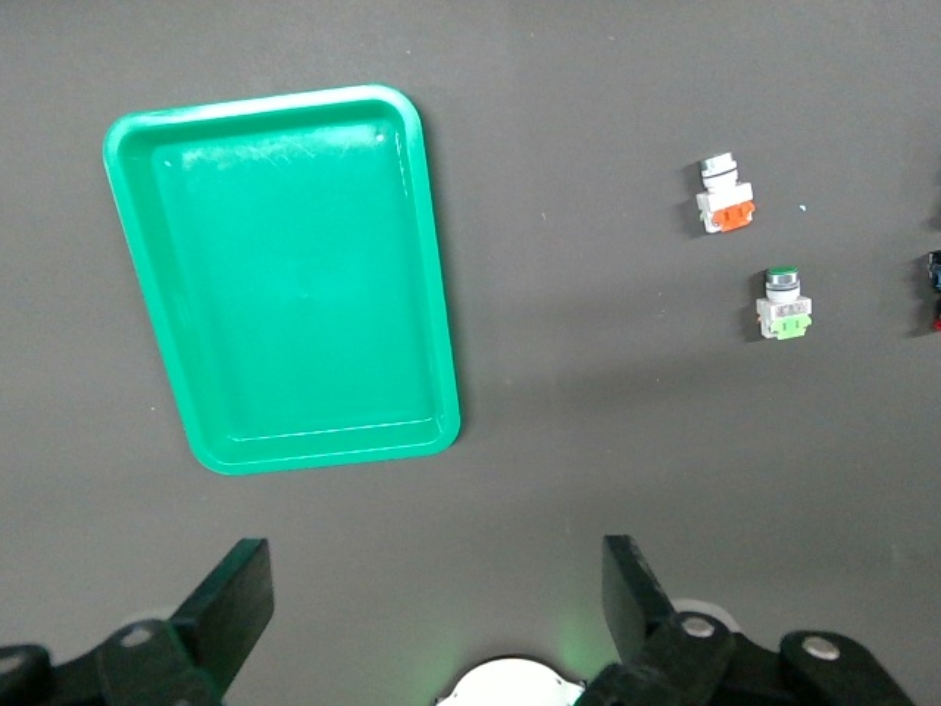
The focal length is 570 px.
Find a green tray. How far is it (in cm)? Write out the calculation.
Pixel: (275, 214)
Opposite edges: (257, 99), (305, 467)
Size in pixels = sqrt((305 - 257)^2 + (467 - 99)^2) = 371 px
True size ≈ 33.2 cm
Depth = focal length * true size / size in pixels = 570 * 33.2 / 371 = 51.0 cm
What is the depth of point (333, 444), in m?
0.563
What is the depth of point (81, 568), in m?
0.630
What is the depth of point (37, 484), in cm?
59.5
